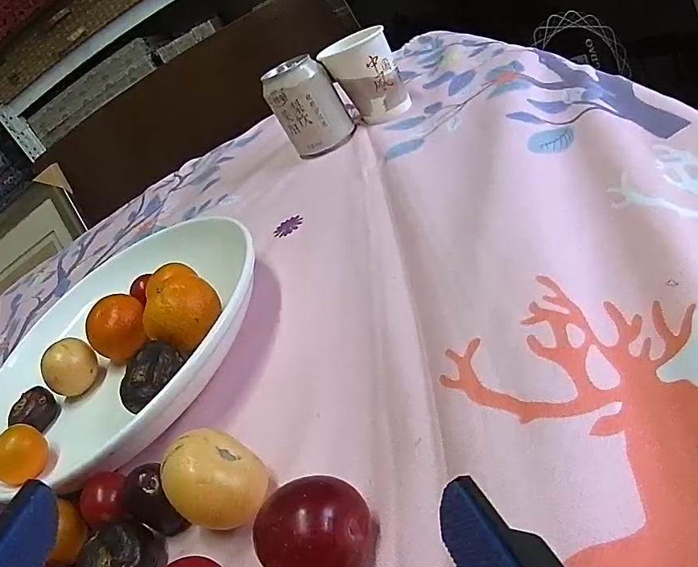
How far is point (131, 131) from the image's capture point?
1142 mm

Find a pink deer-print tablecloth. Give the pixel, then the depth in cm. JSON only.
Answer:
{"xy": [610, 295], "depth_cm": 18.6}

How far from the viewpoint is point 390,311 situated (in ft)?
0.80

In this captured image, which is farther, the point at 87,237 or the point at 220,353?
the point at 87,237

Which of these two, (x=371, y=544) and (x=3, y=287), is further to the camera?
(x=3, y=287)

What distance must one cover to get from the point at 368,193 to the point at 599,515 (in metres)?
0.28

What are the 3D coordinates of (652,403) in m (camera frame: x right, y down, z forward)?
(0.107, 0.036, 0.145)

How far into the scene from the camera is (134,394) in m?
0.24

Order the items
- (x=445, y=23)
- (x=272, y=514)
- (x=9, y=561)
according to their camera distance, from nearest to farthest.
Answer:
(x=9, y=561), (x=272, y=514), (x=445, y=23)

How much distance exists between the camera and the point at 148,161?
1.18 meters

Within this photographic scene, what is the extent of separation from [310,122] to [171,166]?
0.86m

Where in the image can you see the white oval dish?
[239, 246]

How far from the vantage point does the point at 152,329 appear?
0.26m

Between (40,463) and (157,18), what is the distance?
4.159 feet

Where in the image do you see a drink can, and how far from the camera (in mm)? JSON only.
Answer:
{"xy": [308, 105], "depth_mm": 444}

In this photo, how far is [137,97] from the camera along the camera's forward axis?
111.3cm

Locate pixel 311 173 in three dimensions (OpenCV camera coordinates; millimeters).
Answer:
(-31, -99, 442)

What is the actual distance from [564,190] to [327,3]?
3.408ft

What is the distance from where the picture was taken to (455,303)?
221 mm

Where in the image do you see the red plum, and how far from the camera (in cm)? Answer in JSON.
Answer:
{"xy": [313, 544], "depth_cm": 13.3}

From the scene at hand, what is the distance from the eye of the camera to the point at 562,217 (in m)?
0.23
